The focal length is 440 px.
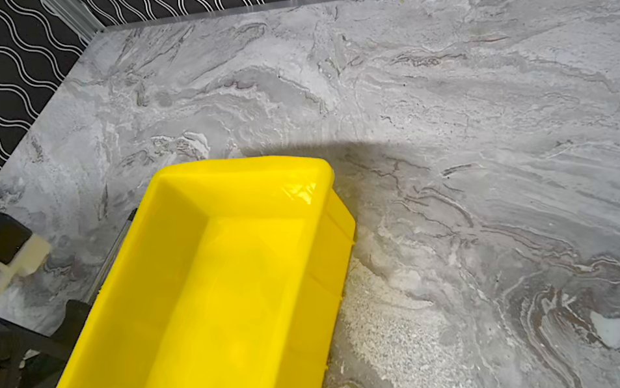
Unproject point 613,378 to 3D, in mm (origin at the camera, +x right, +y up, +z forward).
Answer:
(172, -98, 236)

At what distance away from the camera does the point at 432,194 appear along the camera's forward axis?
13.54 inches

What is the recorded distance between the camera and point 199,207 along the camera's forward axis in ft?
1.373

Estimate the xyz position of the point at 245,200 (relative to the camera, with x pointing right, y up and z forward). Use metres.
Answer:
(-0.054, -0.004, 0.382)

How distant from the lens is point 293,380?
27.1 centimetres

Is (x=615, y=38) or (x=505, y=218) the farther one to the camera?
(x=615, y=38)

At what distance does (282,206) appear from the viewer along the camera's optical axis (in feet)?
1.234

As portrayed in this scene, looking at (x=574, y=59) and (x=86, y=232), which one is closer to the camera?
(x=574, y=59)

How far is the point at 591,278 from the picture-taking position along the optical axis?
263 millimetres

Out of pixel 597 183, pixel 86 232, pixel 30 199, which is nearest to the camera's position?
pixel 597 183

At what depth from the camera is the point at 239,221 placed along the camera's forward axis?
417mm

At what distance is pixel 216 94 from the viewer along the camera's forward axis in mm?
550

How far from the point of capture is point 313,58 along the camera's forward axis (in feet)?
1.628

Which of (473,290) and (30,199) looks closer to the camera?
(473,290)

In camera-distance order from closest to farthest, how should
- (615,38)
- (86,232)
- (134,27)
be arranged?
(615,38) → (86,232) → (134,27)

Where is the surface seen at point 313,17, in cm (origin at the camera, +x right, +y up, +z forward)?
(0.6, 20.4, 53.3)

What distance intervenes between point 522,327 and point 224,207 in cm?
26.1

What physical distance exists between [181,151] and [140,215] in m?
0.159

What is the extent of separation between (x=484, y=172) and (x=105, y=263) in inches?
15.69

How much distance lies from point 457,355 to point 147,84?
543 mm

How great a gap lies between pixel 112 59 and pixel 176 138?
0.282m

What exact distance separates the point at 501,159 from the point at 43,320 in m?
0.485

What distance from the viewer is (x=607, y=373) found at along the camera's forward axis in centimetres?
23.9
